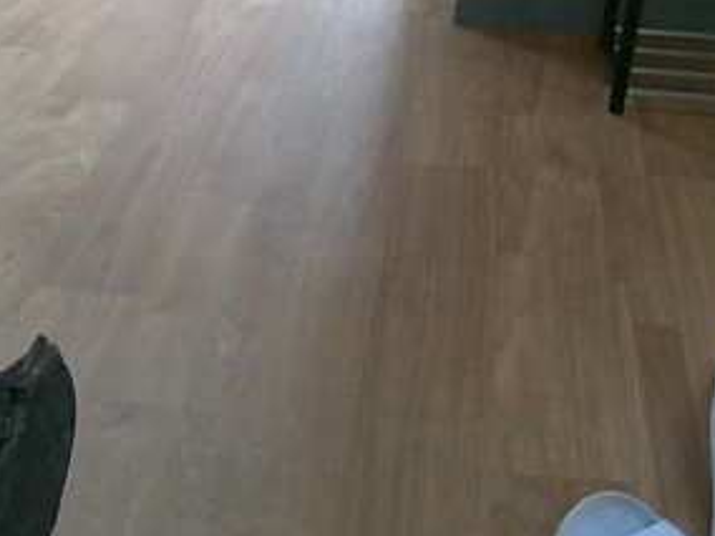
Input: the spot at pixel x=31, y=23 vs the spot at pixel x=6, y=308, which is further away
Output: The spot at pixel x=31, y=23
Input: Out of the spot at pixel x=278, y=416 and the spot at pixel x=580, y=114, which one is the farther away?
Output: The spot at pixel x=580, y=114
Input: please estimate depth for the spot at pixel x=645, y=368
In centimetres, please.
Output: 80.8 cm
Input: Give the 3D distance separating the spot at pixel x=31, y=23 and the spot at pixel x=6, y=308. In centimetres, please.
Output: 62.2 cm
Input: What's the depth to the spot at pixel x=519, y=426 in centimetres?
Output: 76.3 cm
Input: I want to know how far the spot at pixel x=449, y=298 is from the camera. In centimetres, please.
Output: 87.7 cm
Input: how far the spot at pixel x=580, y=114 from the spot at pixel x=645, y=368
In centimetres, please.
Output: 41.2 cm
Input: How far is the spot at pixel x=278, y=416 located from the spot at pixel x=449, y=298 in centimetres?
Output: 19.4 cm
